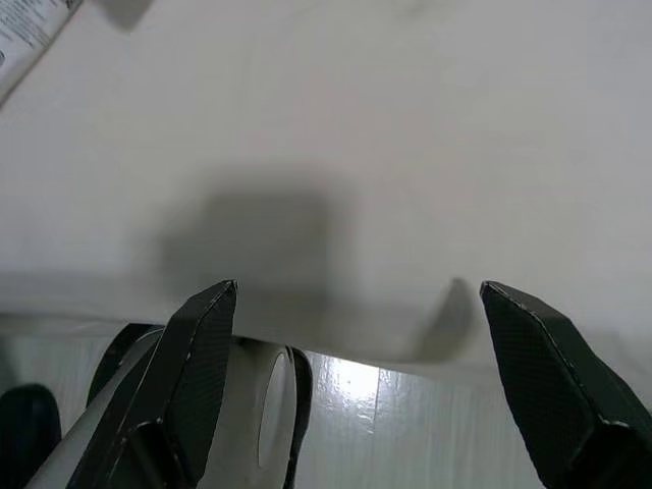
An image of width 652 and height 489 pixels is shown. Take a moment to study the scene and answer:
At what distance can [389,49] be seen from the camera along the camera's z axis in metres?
0.145

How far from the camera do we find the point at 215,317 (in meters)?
0.093

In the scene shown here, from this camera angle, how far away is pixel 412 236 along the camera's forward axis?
0.131 meters

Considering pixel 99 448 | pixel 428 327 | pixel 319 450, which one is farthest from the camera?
pixel 319 450

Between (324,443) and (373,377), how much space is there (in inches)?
4.67

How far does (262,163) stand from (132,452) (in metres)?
0.096

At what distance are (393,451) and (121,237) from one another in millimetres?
575

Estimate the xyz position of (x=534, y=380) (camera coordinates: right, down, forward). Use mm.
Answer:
(42, 29, 82)

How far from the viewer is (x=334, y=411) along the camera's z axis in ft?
1.948

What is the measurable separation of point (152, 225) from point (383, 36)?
105mm

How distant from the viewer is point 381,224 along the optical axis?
0.437 ft

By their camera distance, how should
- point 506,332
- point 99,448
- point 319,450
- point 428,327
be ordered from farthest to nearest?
1. point 319,450
2. point 428,327
3. point 506,332
4. point 99,448

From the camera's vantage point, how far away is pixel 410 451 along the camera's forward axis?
0.595 meters

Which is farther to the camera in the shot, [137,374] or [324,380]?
[324,380]

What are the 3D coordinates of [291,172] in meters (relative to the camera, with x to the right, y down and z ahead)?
(-0.012, -0.022, 0.138)

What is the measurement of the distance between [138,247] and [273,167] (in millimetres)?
54

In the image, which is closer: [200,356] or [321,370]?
[200,356]

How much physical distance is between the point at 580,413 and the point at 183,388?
0.068 m

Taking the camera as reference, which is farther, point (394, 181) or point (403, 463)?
point (403, 463)

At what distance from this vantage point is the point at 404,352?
0.135 metres

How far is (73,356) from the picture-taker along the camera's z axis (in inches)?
22.98

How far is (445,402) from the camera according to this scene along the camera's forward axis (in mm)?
599

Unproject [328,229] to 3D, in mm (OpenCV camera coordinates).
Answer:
(1, -3, 135)
